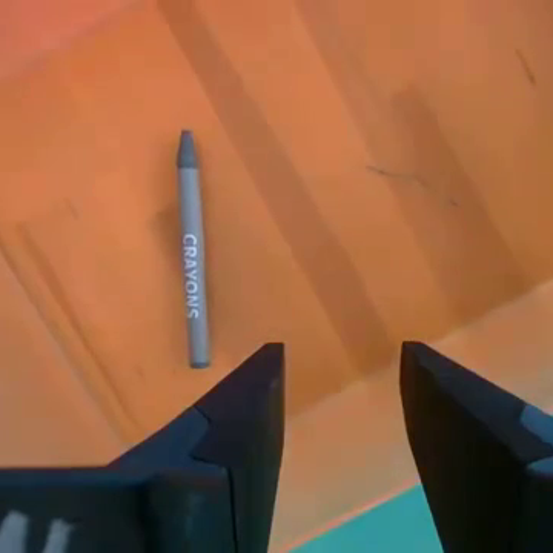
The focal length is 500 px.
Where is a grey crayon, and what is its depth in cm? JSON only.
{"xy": [192, 254], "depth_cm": 18.6}
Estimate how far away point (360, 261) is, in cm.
19.5
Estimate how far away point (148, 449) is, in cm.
6.2
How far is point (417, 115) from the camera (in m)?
0.19
